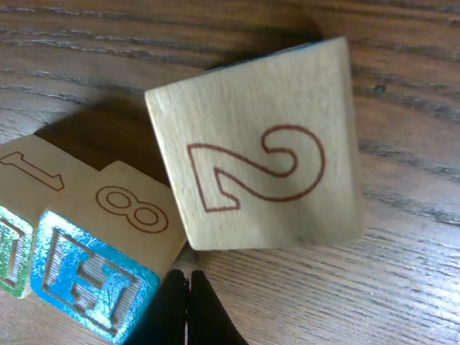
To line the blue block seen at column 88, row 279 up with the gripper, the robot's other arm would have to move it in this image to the right.
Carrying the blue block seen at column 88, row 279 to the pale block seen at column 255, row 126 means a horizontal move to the right in the frame.
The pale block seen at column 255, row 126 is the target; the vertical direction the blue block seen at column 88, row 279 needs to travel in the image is up.
